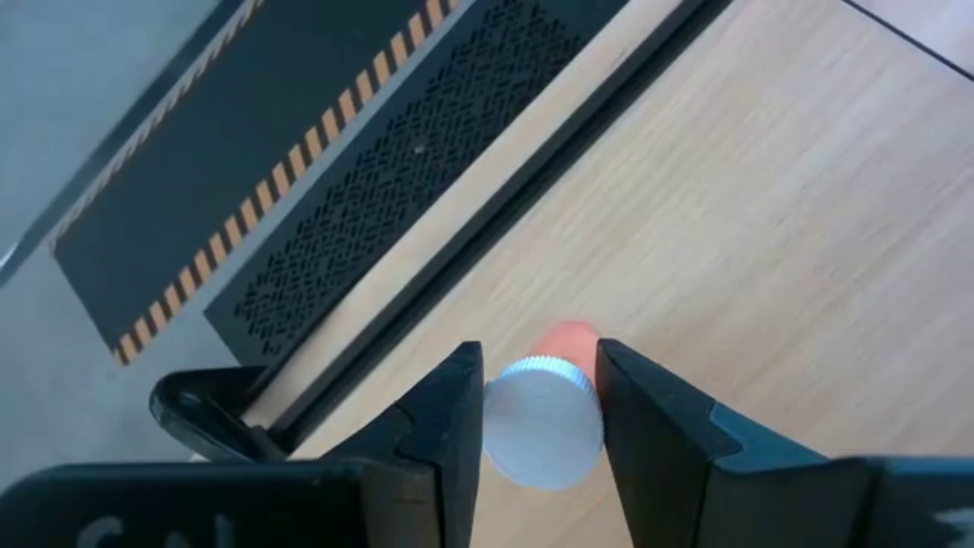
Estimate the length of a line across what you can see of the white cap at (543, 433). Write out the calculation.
Real span ~ 2.7 cm
Edges: (543, 356), (543, 487)
Apparent span = 487 - 356 = 131 px
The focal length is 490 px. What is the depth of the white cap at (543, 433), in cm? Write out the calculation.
Depth = focal length * real span / apparent span = 490 * 2.7 / 131 = 10.1 cm
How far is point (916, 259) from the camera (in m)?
0.139
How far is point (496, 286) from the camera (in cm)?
17.3
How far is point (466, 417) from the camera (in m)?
0.078
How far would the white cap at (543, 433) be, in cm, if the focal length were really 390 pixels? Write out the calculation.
Depth = focal length * real span / apparent span = 390 * 2.7 / 131 = 8.0 cm
